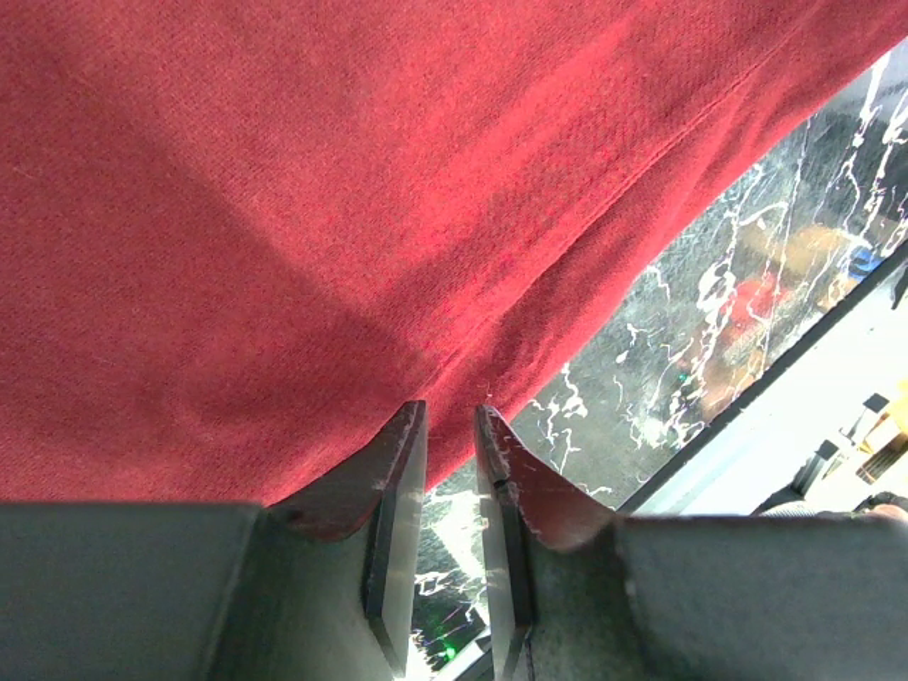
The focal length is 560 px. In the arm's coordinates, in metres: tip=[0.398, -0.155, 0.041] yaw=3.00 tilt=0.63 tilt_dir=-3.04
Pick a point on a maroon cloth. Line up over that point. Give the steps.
Maroon cloth: pixel (291, 219)
Spot straight below the gripper: (413, 377)
Offset right in the image ≈ -0.025 m
Offset up in the image ≈ 0.058 m
Image right, in the arm's axes = (cos(yaw), sin(yaw)) = (cos(3.00), sin(3.00)) = (-0.990, 0.141)
Image up, in the arm's axes = (-sin(yaw), cos(yaw)) = (-0.141, -0.990)
Move = offset right · image right + offset up · image up = -0.025 · (-0.990, 0.141) + 0.058 · (-0.141, -0.990) = (0.017, -0.061) m
Target = tip + move = (0.398, -0.155) + (0.017, -0.061) = (0.415, -0.216) m
Distance to move = √(0.017² + (-0.061)²) = 0.063 m
Already lined up (within 0.02 m)? 0.063 ≥ 0.02, so no
